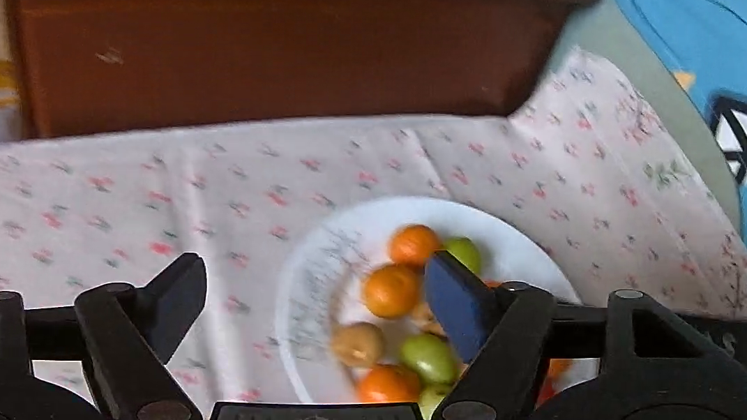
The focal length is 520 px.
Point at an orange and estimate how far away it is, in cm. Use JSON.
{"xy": [388, 292], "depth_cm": 28.4}
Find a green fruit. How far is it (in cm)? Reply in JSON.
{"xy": [423, 351], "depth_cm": 26.1}
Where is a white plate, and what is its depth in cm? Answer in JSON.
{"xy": [326, 266], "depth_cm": 31.2}
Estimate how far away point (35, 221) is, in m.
0.30
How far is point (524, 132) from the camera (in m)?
0.47
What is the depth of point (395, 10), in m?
0.37
